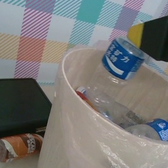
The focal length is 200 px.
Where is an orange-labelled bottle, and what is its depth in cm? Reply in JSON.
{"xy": [18, 145], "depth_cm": 44.4}
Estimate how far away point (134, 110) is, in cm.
49.9
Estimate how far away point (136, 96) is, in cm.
48.5
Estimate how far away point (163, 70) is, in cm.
93.3
